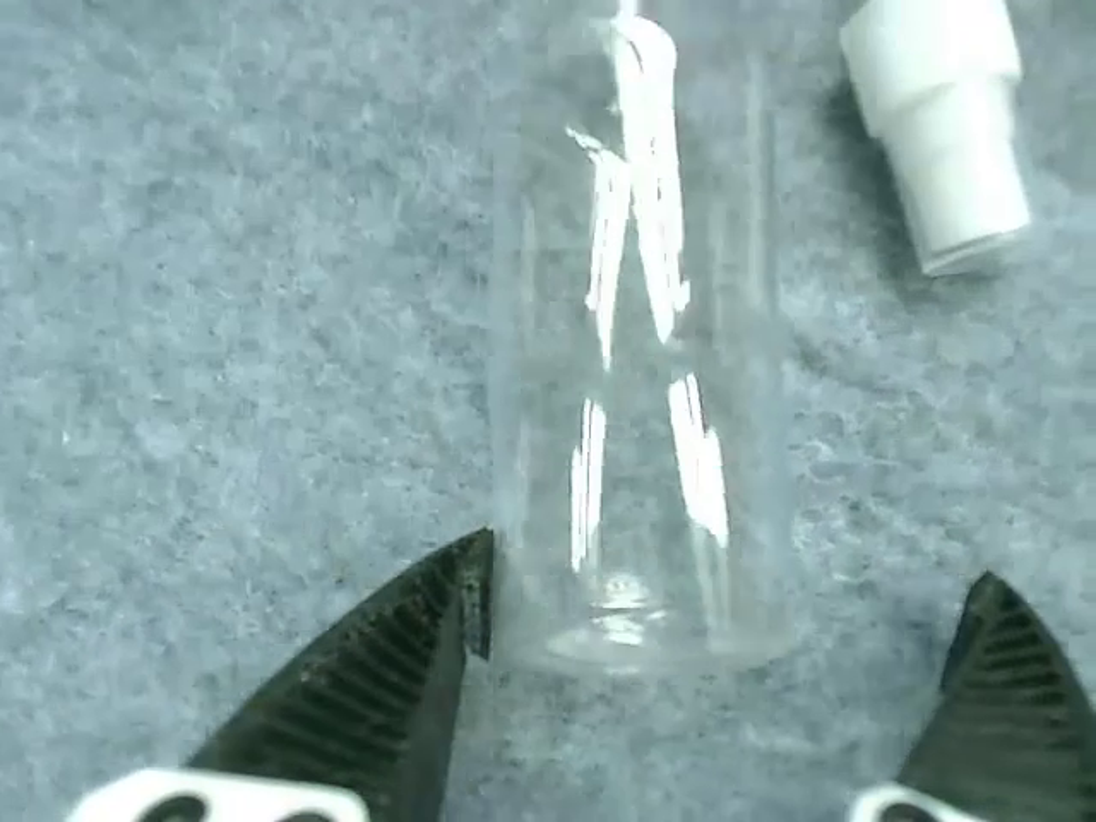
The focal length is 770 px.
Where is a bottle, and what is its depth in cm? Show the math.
Position in the image: (644, 512)
Edge pixels: (493, 338), (781, 336)
Span in pixels = √((781 - 493)² + (338 - 336)²) = 288 px
Actual span ≈ 4.9 cm
Depth = focal length × actual span / span in pixels = 770 × 4.9 / 288 = 13.1 cm
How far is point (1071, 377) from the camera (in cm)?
12.1
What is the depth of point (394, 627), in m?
0.099
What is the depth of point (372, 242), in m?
0.142
